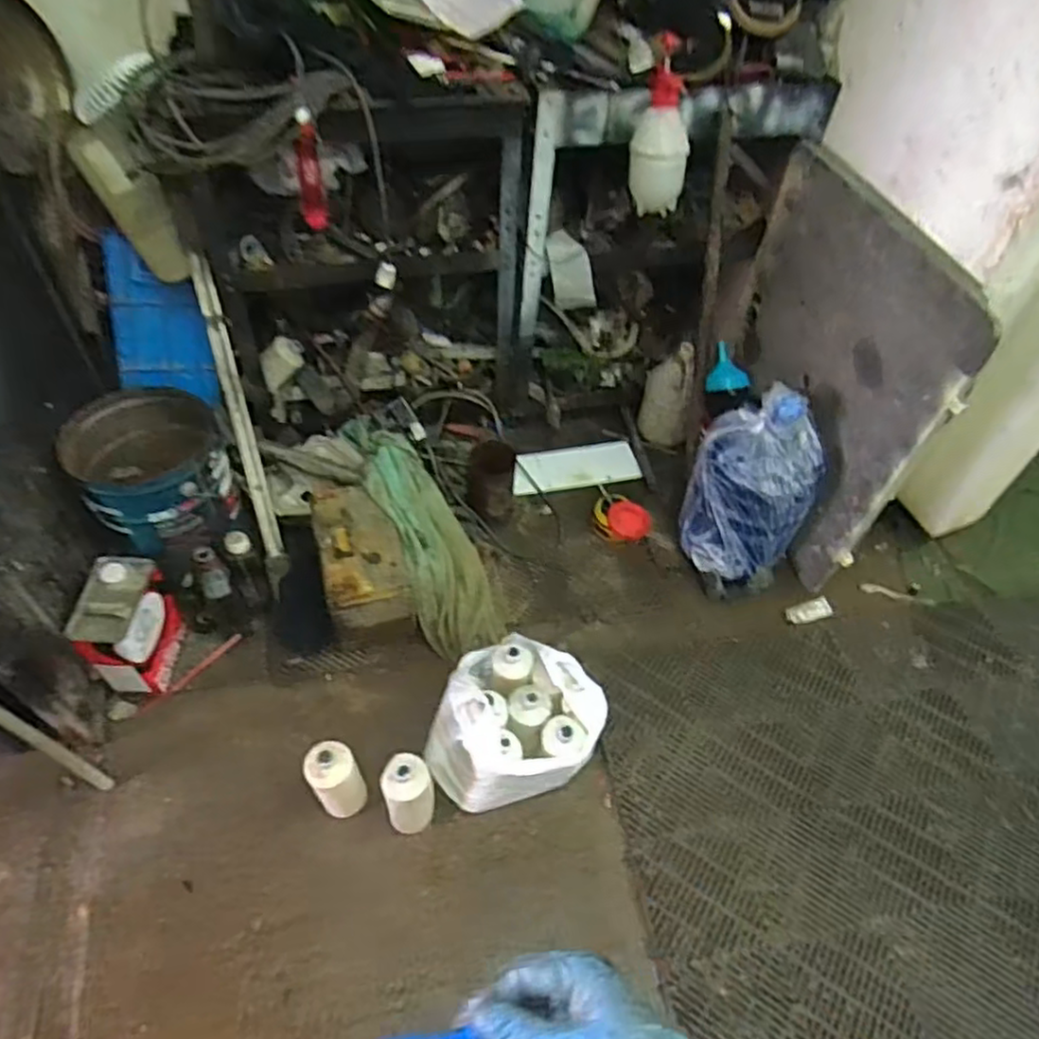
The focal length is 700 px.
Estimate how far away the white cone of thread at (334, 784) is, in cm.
127.7
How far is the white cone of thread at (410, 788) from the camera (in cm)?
127.2
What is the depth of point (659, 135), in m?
1.34
